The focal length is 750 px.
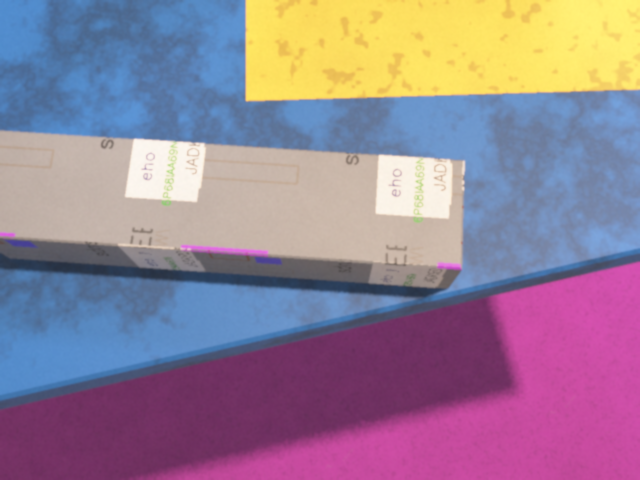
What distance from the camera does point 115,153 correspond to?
317 mm

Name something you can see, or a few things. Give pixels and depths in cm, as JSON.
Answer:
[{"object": "box", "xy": [231, 209], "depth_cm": 30.9}]

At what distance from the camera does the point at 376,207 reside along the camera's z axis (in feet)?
1.013

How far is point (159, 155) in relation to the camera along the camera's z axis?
31.6 centimetres

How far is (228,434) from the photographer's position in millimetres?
1005

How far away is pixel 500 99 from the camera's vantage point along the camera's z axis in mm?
363

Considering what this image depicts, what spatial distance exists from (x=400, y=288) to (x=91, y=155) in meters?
0.146

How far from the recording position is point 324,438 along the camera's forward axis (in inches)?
39.48

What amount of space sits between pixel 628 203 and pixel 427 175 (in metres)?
0.105

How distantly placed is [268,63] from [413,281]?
13.1 centimetres

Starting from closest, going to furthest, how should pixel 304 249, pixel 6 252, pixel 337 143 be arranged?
pixel 304 249 → pixel 6 252 → pixel 337 143

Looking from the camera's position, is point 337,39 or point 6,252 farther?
point 337,39

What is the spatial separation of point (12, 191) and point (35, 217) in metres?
0.016

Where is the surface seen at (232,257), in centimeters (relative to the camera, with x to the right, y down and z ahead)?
(-3.6, 0.7, 31.0)

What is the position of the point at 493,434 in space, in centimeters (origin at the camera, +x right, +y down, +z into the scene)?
(23.2, 26.0, 100.2)

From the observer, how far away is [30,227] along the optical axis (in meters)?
0.308

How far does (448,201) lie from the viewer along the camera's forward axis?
30.9 centimetres

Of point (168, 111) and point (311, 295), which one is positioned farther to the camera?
point (168, 111)
